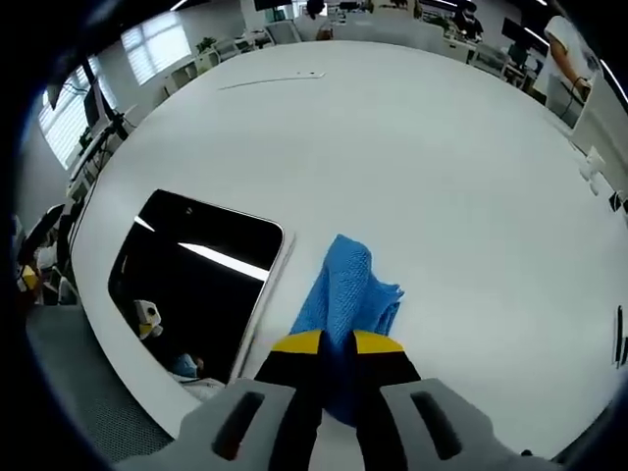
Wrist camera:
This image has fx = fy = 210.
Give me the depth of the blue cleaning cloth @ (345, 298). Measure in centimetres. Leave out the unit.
10.0
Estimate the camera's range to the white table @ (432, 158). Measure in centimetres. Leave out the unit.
19.3
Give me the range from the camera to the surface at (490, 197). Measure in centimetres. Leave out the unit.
16.4
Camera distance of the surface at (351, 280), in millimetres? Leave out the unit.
102
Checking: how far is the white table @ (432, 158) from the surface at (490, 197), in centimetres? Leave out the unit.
7.8
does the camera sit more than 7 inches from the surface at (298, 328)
No.
